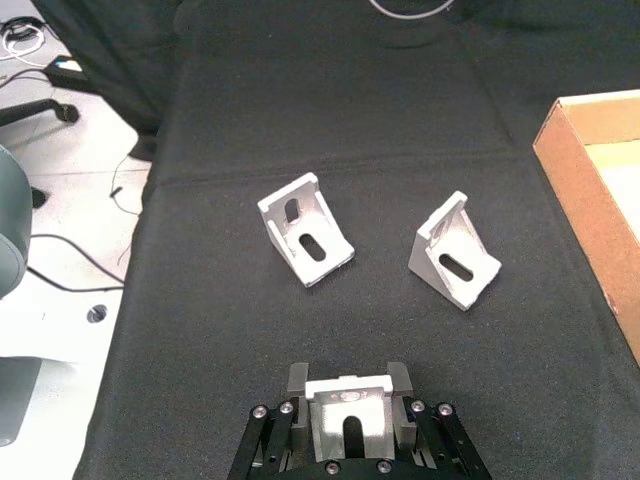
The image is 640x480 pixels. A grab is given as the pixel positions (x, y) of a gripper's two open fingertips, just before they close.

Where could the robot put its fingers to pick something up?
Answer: [[262, 261], [343, 209]]

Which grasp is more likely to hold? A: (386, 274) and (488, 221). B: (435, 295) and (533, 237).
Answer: A

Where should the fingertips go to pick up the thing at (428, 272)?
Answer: [[405, 293], [473, 212]]

